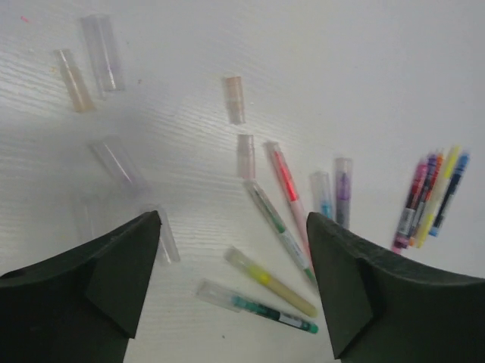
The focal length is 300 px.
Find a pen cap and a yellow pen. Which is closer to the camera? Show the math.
Pen cap: pixel (211, 293), depth ≈ 23.5 cm
Yellow pen: pixel (445, 174), depth ≈ 36.4 cm
Depths: 23.5 < 36.4
Closer: pen cap
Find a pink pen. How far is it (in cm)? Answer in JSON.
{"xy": [276, 156], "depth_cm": 23.9}
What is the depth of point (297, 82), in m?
0.238
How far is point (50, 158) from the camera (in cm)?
16.7
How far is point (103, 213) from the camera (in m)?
0.186
